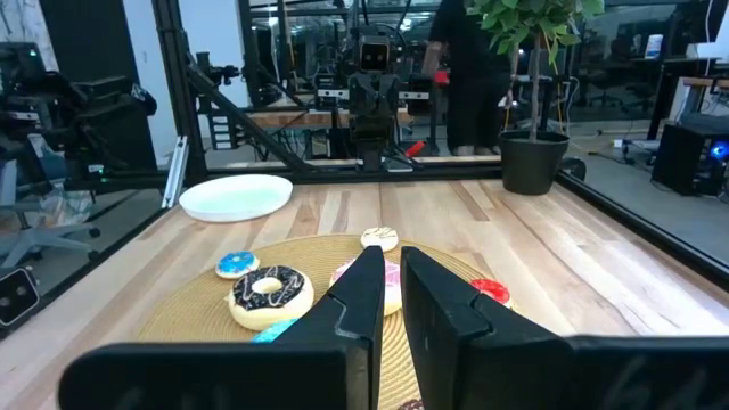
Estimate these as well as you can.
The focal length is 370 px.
### What's the camera's distance to pixel [530, 305]? In m, please. Return JSON.
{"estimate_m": 0.37}

### So how far away from us is pixel [658, 80] in this picture? In m, please. Return JSON.
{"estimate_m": 3.63}

### What is the distance between the camera and pixel [641, 123]? In m, please. Return JSON.
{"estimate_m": 4.13}

### What distance separates pixel [287, 351] from the camera? In m, please. Return JSON.
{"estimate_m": 0.04}

### Under 0.9 metres from the camera, pixel [248, 257]? Return JSON.
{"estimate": true}

### Does pixel [63, 245] appear deeper in the image than pixel [579, 88]? Return JSON.
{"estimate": false}

